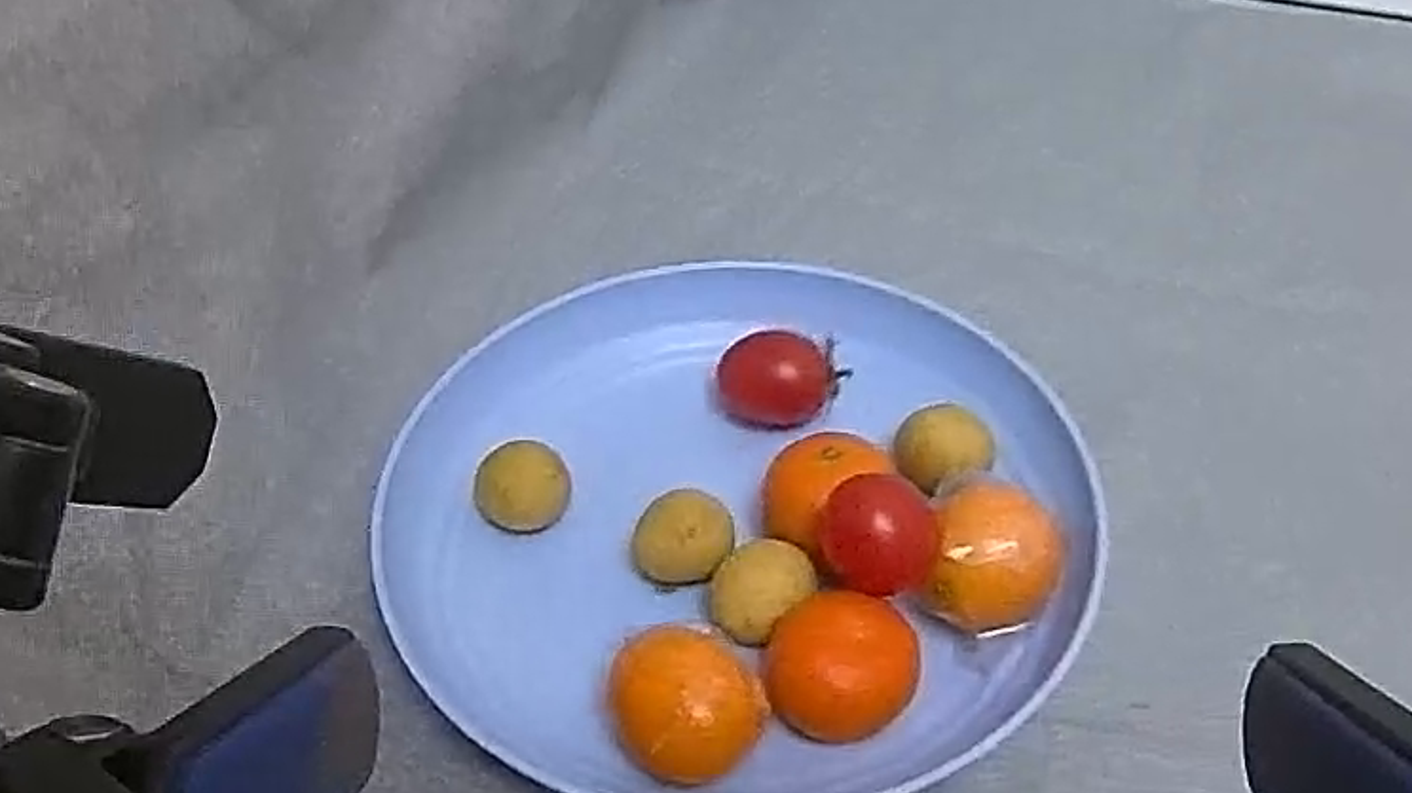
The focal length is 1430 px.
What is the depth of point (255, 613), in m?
0.352
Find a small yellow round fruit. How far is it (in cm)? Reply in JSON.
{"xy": [524, 486], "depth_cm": 38.6}
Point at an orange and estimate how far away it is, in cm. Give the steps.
Pixel: (841, 657)
Opposite edges: (842, 589), (842, 742)
Size in the image = 742 - 589 = 153 px
Real size ≈ 3.8 cm
Depth = focal length * real size / size in the image = 1430 * 3.8 / 153 = 35.5 cm
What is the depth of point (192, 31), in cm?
38.1
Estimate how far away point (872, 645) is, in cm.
33.8
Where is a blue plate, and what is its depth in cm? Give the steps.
Pixel: (503, 623)
Opposite edges: (372, 546), (1105, 546)
Size in the image = 1105 - 372 = 733 px
Real size ≈ 19.4 cm
Depth = focal length * real size / size in the image = 1430 * 19.4 / 733 = 37.8 cm
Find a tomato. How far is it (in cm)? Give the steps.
Pixel: (873, 537)
Opposite edges: (878, 473), (878, 594)
Size in the image = 594 - 473 = 121 px
Real size ≈ 3.0 cm
Depth = focal length * real size / size in the image = 1430 * 3.0 / 121 = 35.5 cm
